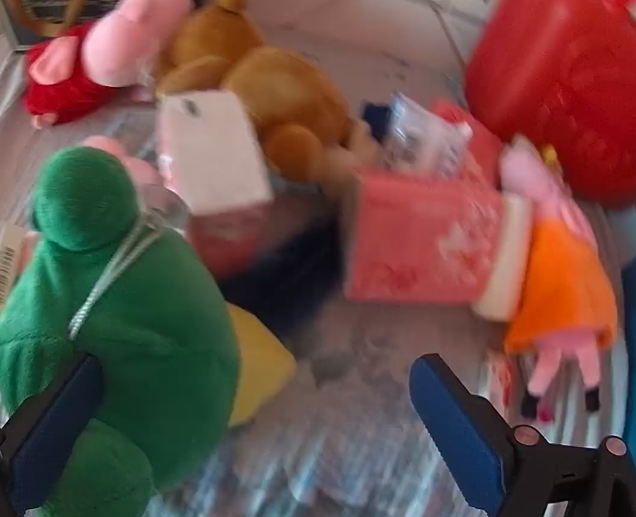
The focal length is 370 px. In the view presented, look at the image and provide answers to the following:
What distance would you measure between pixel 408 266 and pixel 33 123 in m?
0.46

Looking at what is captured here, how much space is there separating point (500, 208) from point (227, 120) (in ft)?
0.68

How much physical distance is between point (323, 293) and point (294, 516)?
0.19 meters

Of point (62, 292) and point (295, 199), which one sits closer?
point (62, 292)

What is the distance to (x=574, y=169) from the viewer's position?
1.196ft

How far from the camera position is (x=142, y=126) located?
0.37 m

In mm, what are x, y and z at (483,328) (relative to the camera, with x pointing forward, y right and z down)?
(332, 161, 67)

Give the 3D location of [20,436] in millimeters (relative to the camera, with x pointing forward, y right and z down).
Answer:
(55, -63, 41)

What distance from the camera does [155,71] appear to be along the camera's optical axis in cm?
27.5

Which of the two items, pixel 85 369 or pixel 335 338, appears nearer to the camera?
pixel 85 369

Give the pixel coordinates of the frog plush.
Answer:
[119, 318]

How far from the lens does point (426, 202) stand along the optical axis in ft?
0.82

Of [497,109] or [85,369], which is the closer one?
[85,369]

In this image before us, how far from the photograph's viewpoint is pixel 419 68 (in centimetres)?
46.3

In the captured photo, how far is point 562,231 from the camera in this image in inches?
10.33

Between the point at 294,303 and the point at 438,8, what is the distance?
0.40 m

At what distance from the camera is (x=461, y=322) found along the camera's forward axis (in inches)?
13.09

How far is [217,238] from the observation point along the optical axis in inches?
8.22
